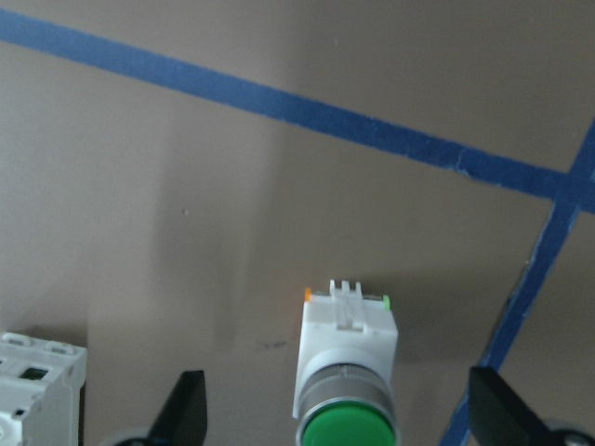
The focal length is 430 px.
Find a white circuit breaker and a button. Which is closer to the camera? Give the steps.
White circuit breaker: at (37, 390), depth ≈ 14.8 cm
Button: at (346, 367), depth ≈ 12.2 cm
Depths: 12.2 < 14.8
Closer to the camera: button
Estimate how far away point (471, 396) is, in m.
0.14
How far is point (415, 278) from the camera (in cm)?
16.2
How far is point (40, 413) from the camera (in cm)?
14.7
